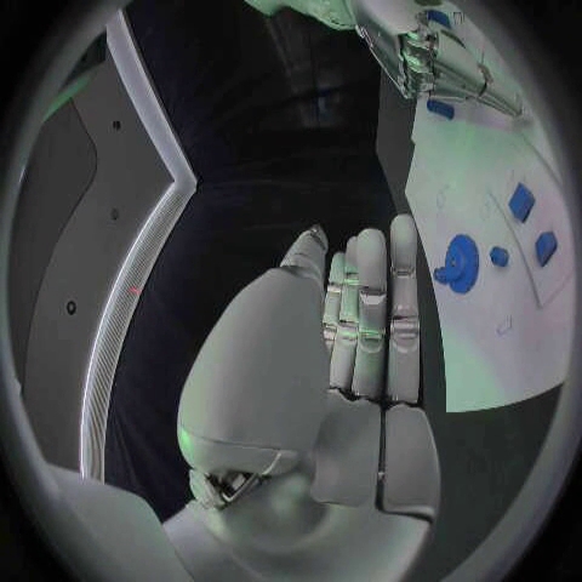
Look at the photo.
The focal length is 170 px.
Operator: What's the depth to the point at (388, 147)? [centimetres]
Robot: Roughly 46cm
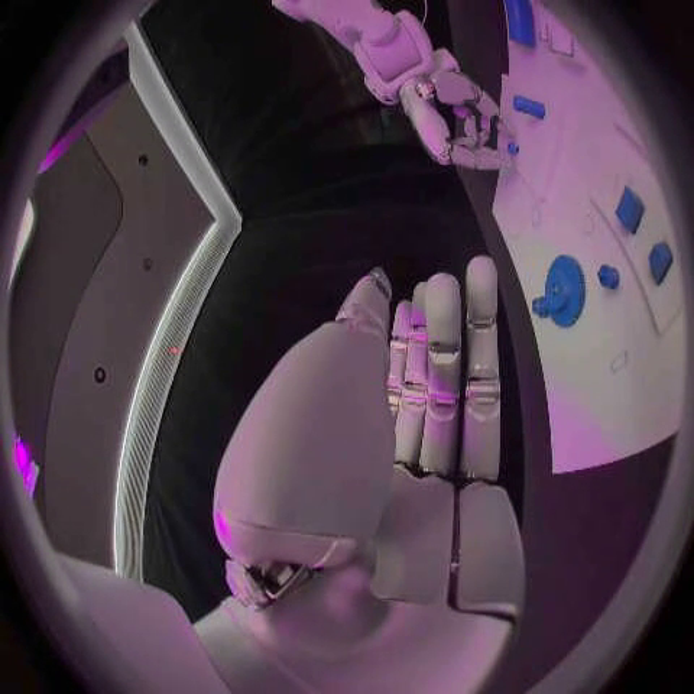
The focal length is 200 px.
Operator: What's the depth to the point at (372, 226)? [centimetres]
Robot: Roughly 67cm
